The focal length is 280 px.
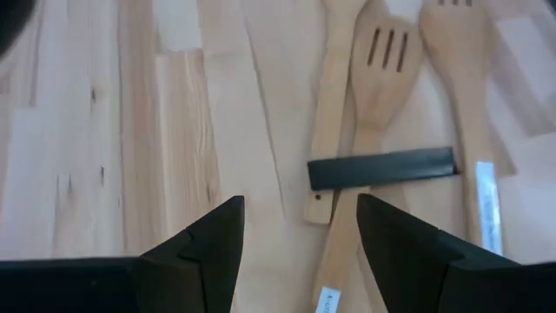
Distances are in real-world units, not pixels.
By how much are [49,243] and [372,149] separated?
0.26 metres

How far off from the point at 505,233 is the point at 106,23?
0.39m

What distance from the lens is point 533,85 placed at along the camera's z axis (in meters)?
0.23

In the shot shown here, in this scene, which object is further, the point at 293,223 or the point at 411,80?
the point at 411,80

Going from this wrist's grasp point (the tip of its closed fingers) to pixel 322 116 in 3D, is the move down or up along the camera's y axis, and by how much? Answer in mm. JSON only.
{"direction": "up", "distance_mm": 54}

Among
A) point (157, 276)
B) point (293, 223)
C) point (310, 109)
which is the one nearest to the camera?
point (157, 276)

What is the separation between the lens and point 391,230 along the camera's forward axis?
0.269 feet

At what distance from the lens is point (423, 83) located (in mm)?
239

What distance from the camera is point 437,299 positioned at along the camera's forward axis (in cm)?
6.4

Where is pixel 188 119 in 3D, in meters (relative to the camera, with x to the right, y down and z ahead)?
(-0.077, -0.034, 0.239)

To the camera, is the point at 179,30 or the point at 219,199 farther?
the point at 179,30

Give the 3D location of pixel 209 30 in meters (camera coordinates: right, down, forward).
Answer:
(-0.067, -0.123, 0.268)

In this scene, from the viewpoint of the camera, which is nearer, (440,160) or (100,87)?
(440,160)

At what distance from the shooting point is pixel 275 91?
0.798 ft

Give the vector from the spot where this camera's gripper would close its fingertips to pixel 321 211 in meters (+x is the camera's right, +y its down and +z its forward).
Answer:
(0.020, 0.019, 0.094)

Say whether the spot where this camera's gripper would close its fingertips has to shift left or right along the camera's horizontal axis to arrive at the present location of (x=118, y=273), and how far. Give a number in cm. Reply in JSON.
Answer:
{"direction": "left", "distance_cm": 3.0}

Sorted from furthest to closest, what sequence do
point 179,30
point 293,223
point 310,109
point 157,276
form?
point 179,30
point 310,109
point 293,223
point 157,276

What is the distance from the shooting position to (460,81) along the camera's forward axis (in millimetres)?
234

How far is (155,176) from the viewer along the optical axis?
225mm

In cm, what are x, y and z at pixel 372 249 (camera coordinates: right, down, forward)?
(3.1, 3.1, 9.5)

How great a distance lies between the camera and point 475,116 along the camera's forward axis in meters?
0.22

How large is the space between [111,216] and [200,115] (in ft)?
0.35

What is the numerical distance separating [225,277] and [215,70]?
0.21 meters

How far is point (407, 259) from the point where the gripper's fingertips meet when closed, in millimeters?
43

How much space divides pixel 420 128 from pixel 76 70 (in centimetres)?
31.2

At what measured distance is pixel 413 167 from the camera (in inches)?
8.27

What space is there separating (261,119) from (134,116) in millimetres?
112
